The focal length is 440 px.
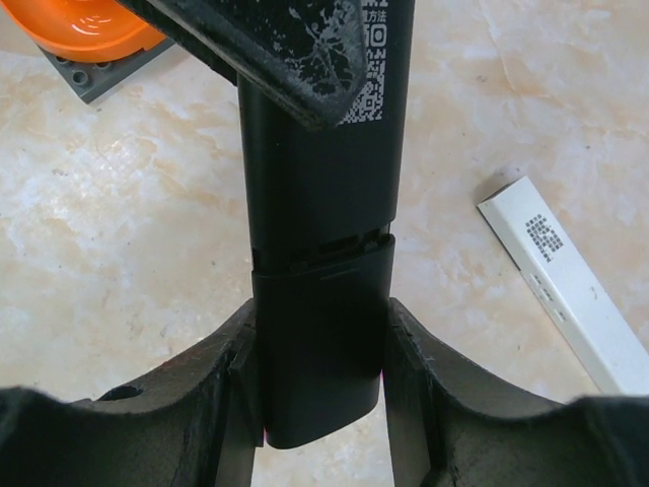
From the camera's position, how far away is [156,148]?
27.1cm

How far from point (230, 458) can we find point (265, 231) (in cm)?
4.6

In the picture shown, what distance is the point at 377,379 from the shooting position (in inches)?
5.15

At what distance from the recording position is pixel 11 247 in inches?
10.20

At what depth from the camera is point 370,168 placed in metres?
0.101

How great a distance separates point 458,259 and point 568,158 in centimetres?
10.5

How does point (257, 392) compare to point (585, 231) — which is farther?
point (585, 231)

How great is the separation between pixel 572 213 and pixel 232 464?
0.283 metres

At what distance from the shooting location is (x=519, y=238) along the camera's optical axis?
0.849 feet

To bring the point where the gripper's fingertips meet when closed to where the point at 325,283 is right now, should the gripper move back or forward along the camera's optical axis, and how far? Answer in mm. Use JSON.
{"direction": "back", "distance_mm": 42}

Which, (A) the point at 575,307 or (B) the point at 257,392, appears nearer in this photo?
(B) the point at 257,392

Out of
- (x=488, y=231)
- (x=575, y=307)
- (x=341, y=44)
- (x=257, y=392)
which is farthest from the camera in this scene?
(x=488, y=231)

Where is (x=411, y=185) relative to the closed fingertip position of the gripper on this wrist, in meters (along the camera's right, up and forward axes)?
(0.056, 0.059, 0.133)

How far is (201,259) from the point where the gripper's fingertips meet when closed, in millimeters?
140

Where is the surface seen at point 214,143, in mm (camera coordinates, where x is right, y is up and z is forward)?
(-68, 62, 274)

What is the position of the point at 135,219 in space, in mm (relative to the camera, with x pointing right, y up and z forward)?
(-114, 14, 266)

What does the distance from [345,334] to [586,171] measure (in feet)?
0.846

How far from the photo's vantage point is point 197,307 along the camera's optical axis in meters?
0.264

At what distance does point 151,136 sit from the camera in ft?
0.892

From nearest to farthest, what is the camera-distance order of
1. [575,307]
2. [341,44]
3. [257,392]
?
1. [341,44]
2. [257,392]
3. [575,307]

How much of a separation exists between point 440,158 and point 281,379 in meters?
0.213

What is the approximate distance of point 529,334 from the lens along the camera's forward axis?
279mm

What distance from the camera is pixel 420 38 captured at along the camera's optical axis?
293 mm

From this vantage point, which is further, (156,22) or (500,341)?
(500,341)

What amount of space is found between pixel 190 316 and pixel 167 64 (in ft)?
0.515

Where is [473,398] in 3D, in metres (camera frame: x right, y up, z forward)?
(0.024, -0.025, 0.069)

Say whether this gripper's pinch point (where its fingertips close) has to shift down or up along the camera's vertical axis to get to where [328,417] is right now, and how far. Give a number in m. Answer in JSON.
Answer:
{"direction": "down", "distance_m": 0.028}
